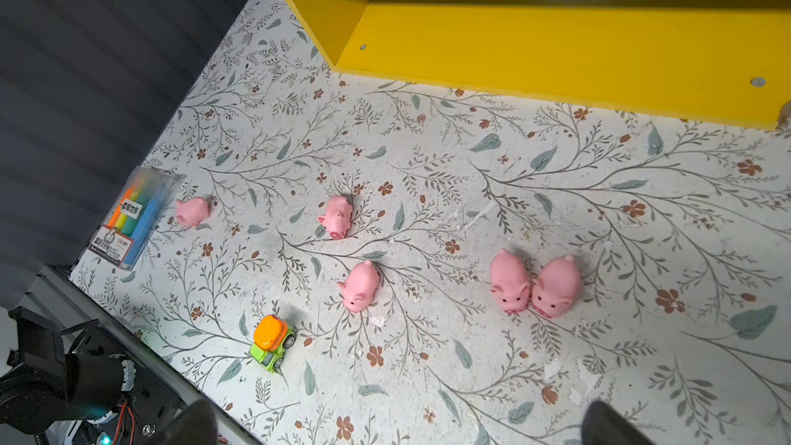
lateral delta fingertips to the orange-and-green toy vehicle at (274, 335)
Report lengths in inches. Positive means right.
=> -4.7
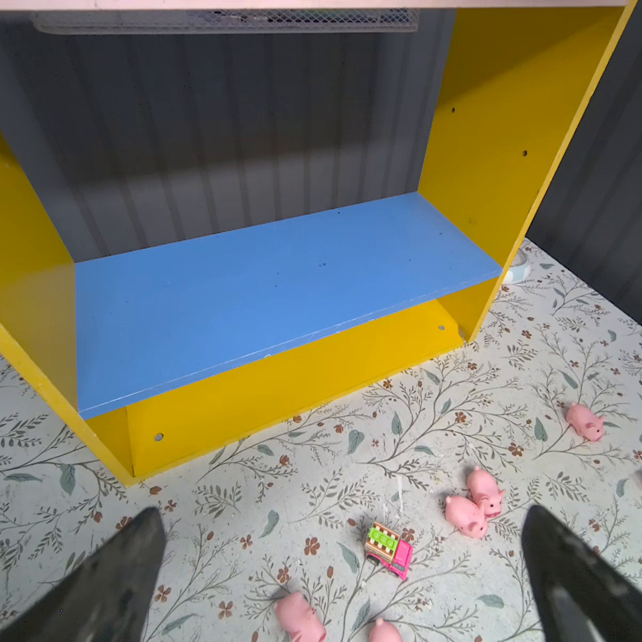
lateral delta fingertips to the pink pig at (486, 493)
Report lengths in inches. Count right as positive.
=> 6.4
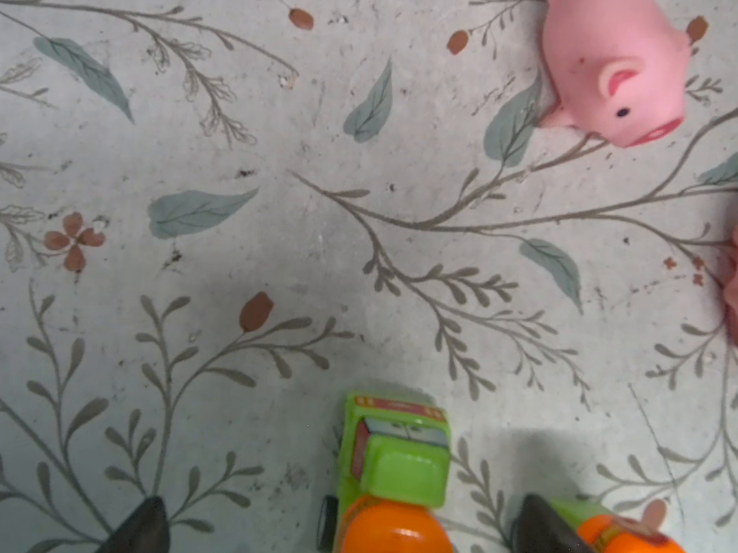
lateral delta fingertips to the green-and-orange vehicle at (384, 538)
Report lengths in inches. Count right as positive.
=> 0.4
